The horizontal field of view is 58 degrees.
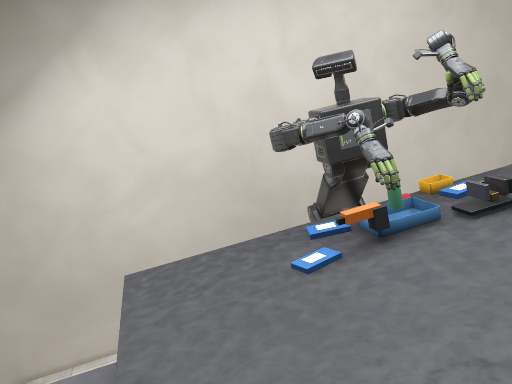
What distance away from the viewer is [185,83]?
8.343ft

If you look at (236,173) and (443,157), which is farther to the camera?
(443,157)

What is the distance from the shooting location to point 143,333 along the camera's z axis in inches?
45.73

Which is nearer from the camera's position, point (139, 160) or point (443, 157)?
point (139, 160)

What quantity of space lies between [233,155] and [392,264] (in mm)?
1572

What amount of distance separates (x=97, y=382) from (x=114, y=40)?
5.973 ft

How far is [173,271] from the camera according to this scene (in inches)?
60.47

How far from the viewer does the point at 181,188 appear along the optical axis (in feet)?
8.656

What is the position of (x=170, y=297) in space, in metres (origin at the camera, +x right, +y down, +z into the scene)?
(-0.246, 0.303, 1.339)

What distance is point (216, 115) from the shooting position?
2613 mm

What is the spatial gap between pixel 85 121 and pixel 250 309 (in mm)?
1701

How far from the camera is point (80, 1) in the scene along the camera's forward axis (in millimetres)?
2351

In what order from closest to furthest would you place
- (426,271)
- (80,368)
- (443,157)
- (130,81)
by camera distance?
(426,271), (130,81), (80,368), (443,157)

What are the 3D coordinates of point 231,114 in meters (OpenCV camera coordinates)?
(-0.138, -0.438, 2.632)

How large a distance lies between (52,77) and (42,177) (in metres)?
0.521

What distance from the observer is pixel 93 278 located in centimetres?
260.9

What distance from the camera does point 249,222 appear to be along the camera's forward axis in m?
2.770

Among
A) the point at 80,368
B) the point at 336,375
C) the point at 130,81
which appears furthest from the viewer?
the point at 80,368

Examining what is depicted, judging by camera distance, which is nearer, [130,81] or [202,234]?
[130,81]

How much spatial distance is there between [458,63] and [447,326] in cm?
98.0

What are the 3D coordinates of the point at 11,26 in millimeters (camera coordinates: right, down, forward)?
(-1206, -816, 2298)

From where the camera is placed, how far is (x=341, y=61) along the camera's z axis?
1.903 metres

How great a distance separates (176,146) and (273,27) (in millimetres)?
857
